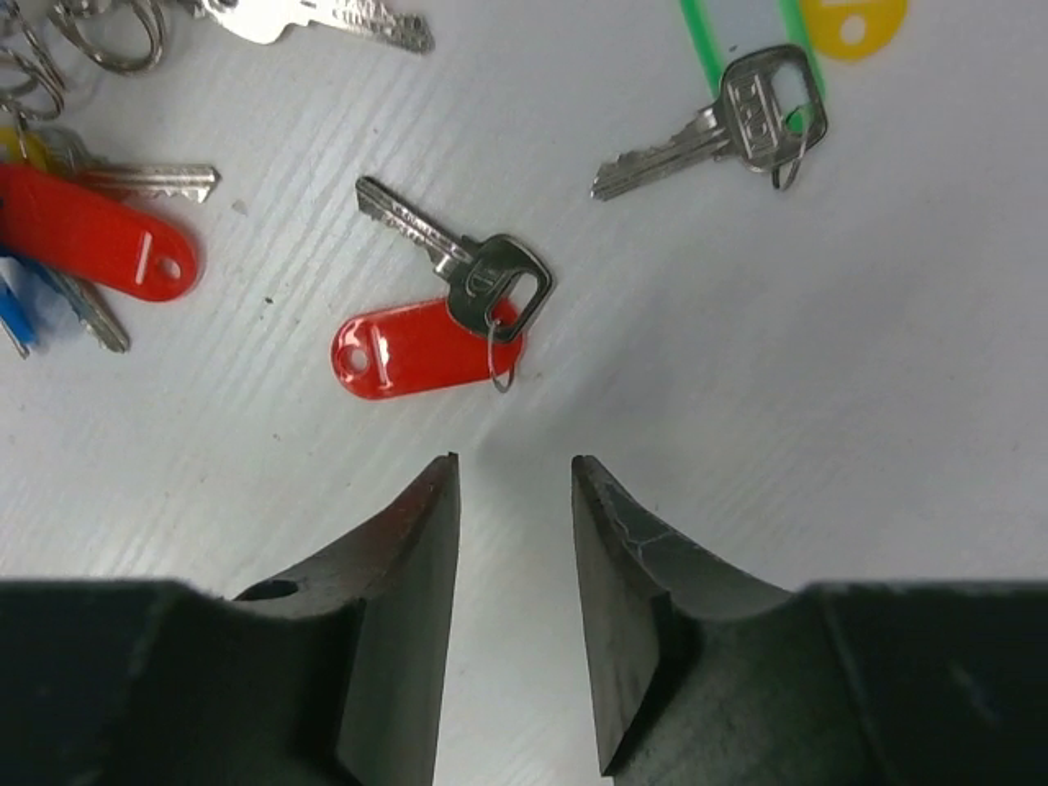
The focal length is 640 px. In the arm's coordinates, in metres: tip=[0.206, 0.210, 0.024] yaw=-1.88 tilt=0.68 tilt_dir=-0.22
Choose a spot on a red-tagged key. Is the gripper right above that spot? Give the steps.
Red-tagged key: pixel (429, 328)
Spot straight below the gripper: (520, 448)
Offset right in the image ≈ -0.022 m
Offset up in the image ≈ 0.032 m
Image right, in the arm's axes = (cos(yaw), sin(yaw)) = (cos(-1.88), sin(-1.88)) = (-0.304, -0.953)
Image up, in the arm's axes = (-sin(yaw), cos(yaw)) = (0.953, -0.304)
Move = offset right × image right + offset up × image up = -0.022 × (-0.304, -0.953) + 0.032 × (0.953, -0.304) = (0.037, 0.011) m
Goal = tip + move = (0.206, 0.210) + (0.037, 0.011) = (0.243, 0.221) m
Distance to move = √(0.037² + 0.011²) = 0.039 m
Lined up (within 0.02 m)? 0.039 ≥ 0.02, so no
